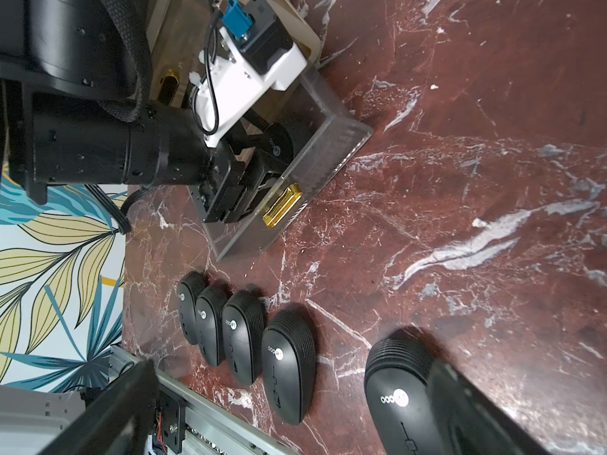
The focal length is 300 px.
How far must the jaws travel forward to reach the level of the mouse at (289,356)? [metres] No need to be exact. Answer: The mouse at (289,356) is 0.13 m ahead.
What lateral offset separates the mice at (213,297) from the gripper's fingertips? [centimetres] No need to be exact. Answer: Approximately 10 cm to the left.
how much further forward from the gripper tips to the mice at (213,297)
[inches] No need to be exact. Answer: Roughly 9 in ahead of the tips.
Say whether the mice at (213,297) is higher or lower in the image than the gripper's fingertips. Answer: The mice at (213,297) is higher in the image.
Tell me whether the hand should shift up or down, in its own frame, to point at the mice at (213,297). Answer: Move the gripper down.
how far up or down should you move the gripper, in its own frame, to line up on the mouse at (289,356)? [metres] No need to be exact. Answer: It's 0.15 m down.
